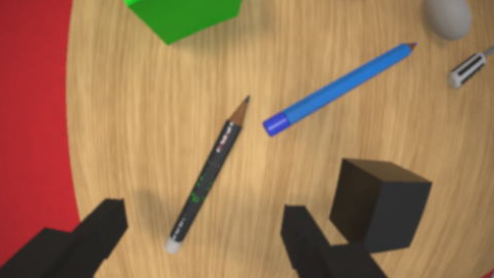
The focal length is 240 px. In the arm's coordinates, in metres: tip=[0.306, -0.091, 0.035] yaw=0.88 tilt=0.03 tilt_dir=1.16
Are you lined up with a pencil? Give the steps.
Pencil: pixel (207, 177)
Spot straight below the gripper: (204, 199)
Error right in the picture ≈ 0.003 m
Error up in the picture ≈ 0.019 m
Picture right, in the arm's axes = (cos(yaw), sin(yaw)) = (cos(0.88), sin(0.88)) = (0.637, 0.771)
Picture up, in the arm's axes = (-sin(yaw), cos(yaw)) = (-0.771, 0.637)
Move = error right * picture right + error up * picture up = 0.003 * (0.637, 0.771) + 0.019 * (-0.771, 0.637) = (-0.013, 0.014) m
New position = tip + move = (0.306, -0.091) + (-0.013, 0.014) = (0.293, -0.077) m
Distance to move = sqrt((-0.013)^2 + 0.014^2) = 0.019 m
Lined up (within 0.02 m)? 0.019 < 0.02, so yes
